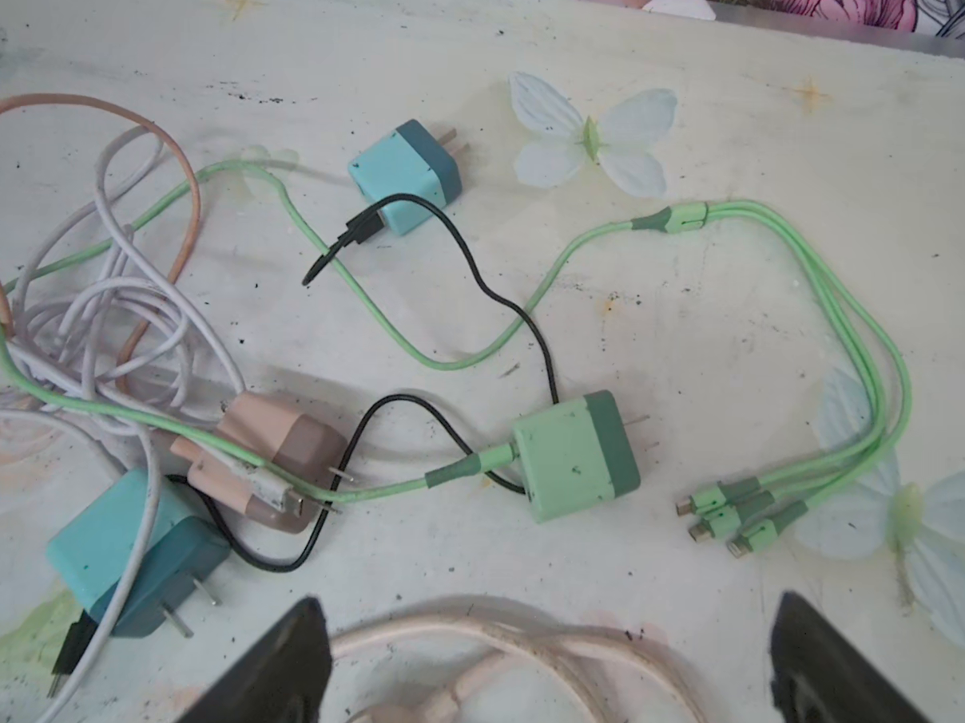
If the wrist camera rolled 180 degrees about its lens axis, on which side of the teal charger at [119, 549] would the pink charger at [279, 452] appear, left or right?
Answer: left
With the camera held level facing north, which way from centre lies the pink charger at [279, 452], west or east?
Answer: west
